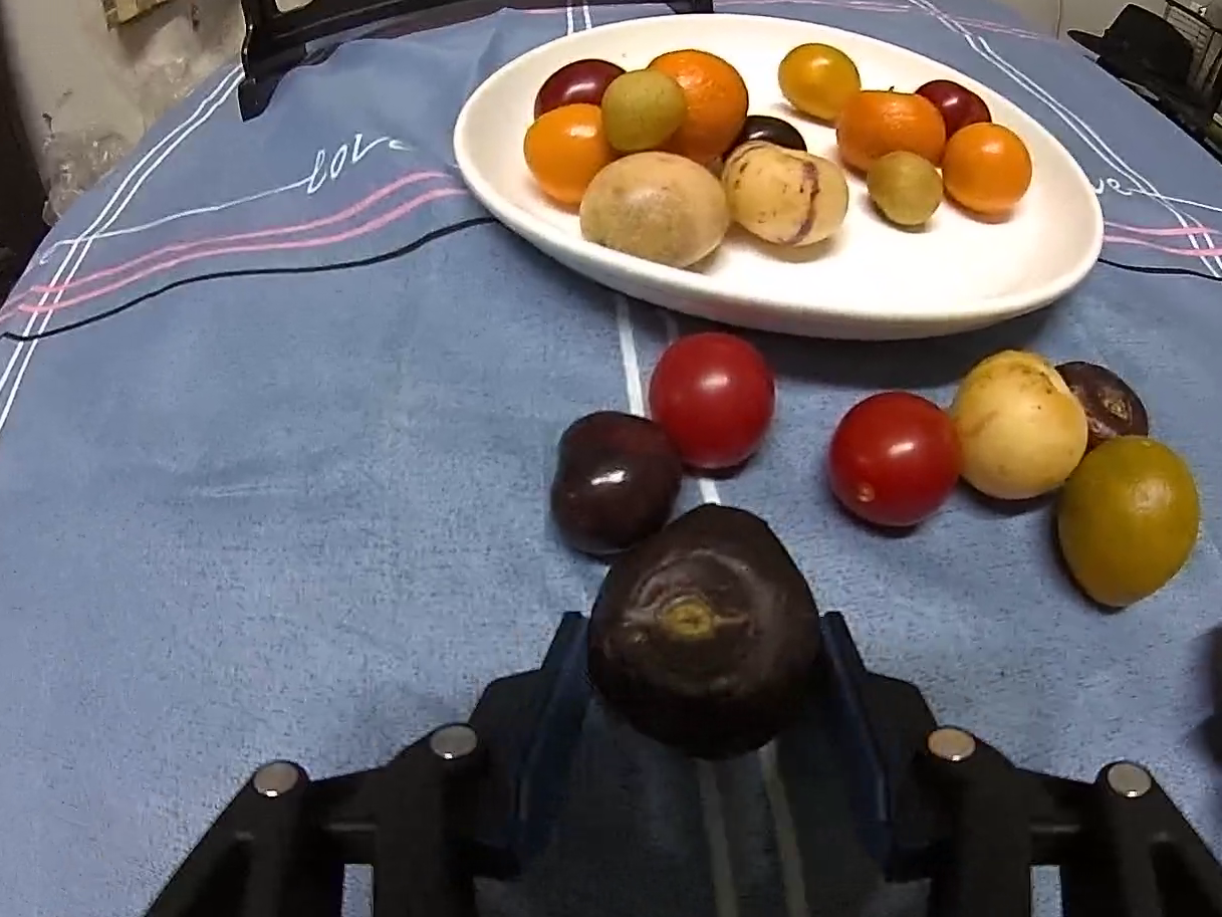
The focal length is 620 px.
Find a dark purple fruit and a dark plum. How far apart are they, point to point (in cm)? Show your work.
Dark purple fruit: at (703, 631), depth ≈ 10.6 cm
Dark plum: at (616, 482), depth ≈ 12.4 cm
Gap in the image plane ≈ 3.1 cm
Depth gap = 12.4 - 10.6 = 1.8 cm
Total distance = √(gap in the image plane² + depth gap²) = √(3.1² + 1.8²) = 3.6 cm
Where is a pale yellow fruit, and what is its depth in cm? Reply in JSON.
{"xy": [1019, 425], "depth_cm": 12.9}
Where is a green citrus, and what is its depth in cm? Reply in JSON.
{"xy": [1128, 520], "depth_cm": 11.6}
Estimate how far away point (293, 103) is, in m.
0.289
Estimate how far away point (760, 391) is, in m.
0.141
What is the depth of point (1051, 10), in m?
0.905
